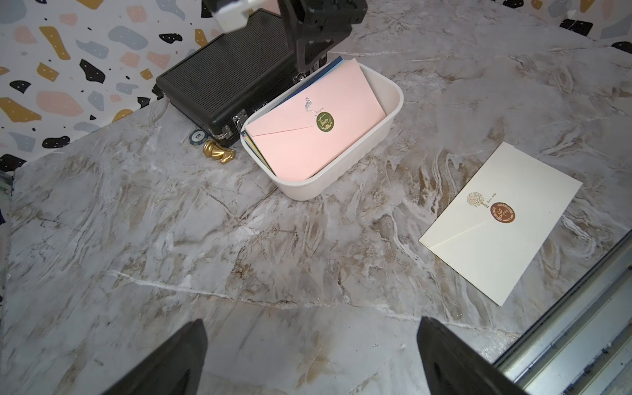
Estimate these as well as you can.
Which is nearest the camera out of the black briefcase located at column 232, row 78 and the storage box located at column 331, row 174?
The storage box.
Estimate depth: the surface at column 363, row 263.
Depth: 11.7 inches.
What's the range from the camera to the surface at column 65, row 50?
Maybe 15.9 inches.
What's farther from the viewpoint: the surface at column 185, row 223 or the surface at column 191, row 161?
The surface at column 191, row 161 is farther.
